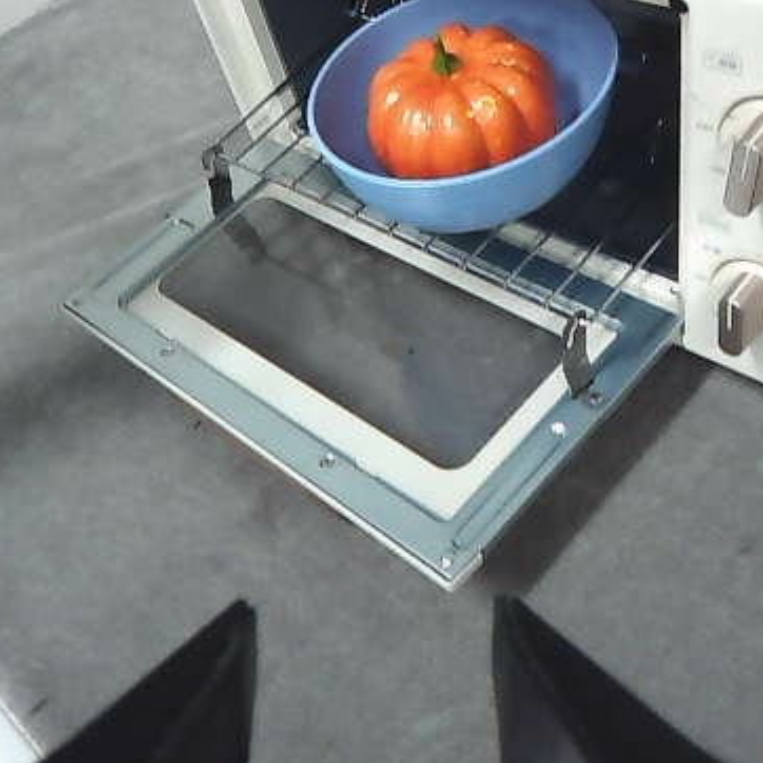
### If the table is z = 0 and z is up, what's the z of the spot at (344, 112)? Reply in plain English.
Relative to the table, the height of the spot at (344, 112) is 12.0cm.

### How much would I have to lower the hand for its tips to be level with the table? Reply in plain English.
The tool tip's height over the table is 26.2cm.

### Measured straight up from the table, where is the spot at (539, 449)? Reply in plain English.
Relative to the table, the height of the spot at (539, 449) is 3.7cm.

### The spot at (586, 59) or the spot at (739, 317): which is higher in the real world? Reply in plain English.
The one that's higher is the spot at (586, 59).

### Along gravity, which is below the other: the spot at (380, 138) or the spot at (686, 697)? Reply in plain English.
Of the spot at (380, 138) and the spot at (686, 697), the spot at (686, 697) is lower.

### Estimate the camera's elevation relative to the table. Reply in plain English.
The camera is 37.4cm above the table.

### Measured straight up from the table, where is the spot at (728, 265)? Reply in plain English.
Measured up from the table, the spot at (728, 265) is at 9.1cm.

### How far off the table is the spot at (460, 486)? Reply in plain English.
Measured up from the table, the spot at (460, 486) is at 3.7cm.

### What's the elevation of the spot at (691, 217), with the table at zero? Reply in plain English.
Measured up from the table, the spot at (691, 217) is at 10.7cm.

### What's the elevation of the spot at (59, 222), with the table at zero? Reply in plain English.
Relative to the table, the height of the spot at (59, 222) is 0.0cm.

